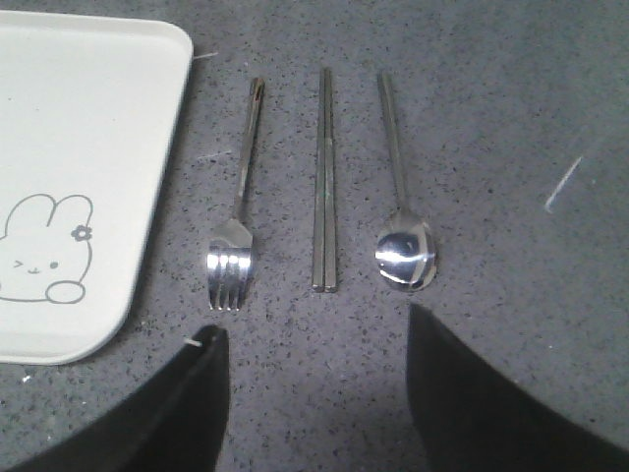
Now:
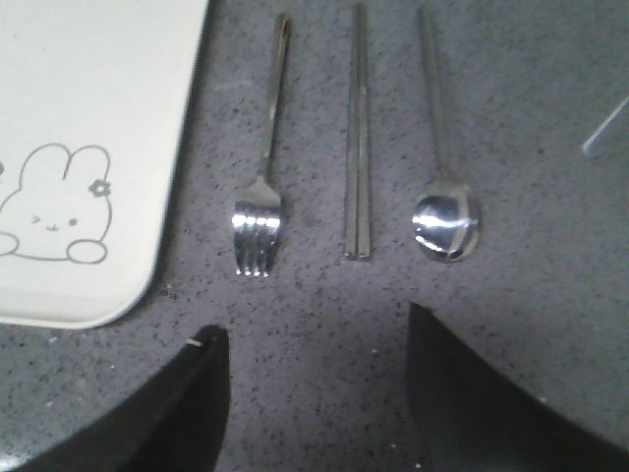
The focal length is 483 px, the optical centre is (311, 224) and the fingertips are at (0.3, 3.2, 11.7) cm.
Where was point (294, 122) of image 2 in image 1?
[266, 171]
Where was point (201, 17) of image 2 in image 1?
[184, 77]
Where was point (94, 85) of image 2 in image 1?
[82, 141]
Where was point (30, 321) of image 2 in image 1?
[6, 357]
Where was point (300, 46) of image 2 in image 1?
[272, 105]
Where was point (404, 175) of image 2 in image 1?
[367, 214]
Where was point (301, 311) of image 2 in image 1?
[271, 341]
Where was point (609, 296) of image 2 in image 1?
[561, 317]
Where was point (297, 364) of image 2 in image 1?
[267, 392]
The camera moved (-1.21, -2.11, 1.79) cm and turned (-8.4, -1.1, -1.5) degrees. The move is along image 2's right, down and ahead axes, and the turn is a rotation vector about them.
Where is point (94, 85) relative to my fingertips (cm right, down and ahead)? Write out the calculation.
Same point in image 1: (82, 141)
Lens distortion: small
With the camera's turn undone = (82, 141) rotated by (8.4, 1.1, 1.5) degrees = (88, 61)
Shift in y = 61 - 85 = -24 px
Pixels from centre = 61 - 224 = -163 px
Depth = (focal length * move down - pixels from centre * move ahead) / shift = (483 * (-2.11) - (-163) * 1.79) / (-24) = (-1019.13 - (-291.77)) / (-24) = -727.36 / (-24) = 30.3 cm
Right of the camera ~ -13.4 cm
Down from the camera ~ -8.7 cm
From the fingertips = (right, down, depth) - fingertips = (-13.4, -8.7, 30.3) - (0.3, 3.2, 11.7) = (-13.7, -11.9, 18.6) cm
Would closing now pinch that exact spot? no
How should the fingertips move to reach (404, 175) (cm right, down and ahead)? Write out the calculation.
Same point in image 1: (367, 214)
Lens distortion: small
With the camera's turn undone = (367, 214) rotated by (8.4, 1.1, 1.5) degrees = (378, 144)
Shift in y = 144 - 175 = -31 px
Pixels from centre = 144 - 224 = -80 px
Depth = (focal length * move down - pixels from centre * move ahead) / shift = (483 * (-2.11) - (-80) * 1.79) / (-31) = (-1019.13 - (-143.2)) / (-31) = -875.93 / (-31) = 28.3 cm
Right of the camera = (x - centre x) * depth / focal length = (404 - 311) * 28.3 / 483 = 5.4 cm
Down from the camera = (y - centre y) * depth / focal length = (175 - 224) * 28.3 / 483 = -2.9 cm
From the fingertips = (right, down, depth) - fingertips = (5.4, -2.9, 28.3) - (0.3, 3.2, 11.7) = (5.1, -6.1, 16.6) cm
Would closing now pinch that exact spot? no
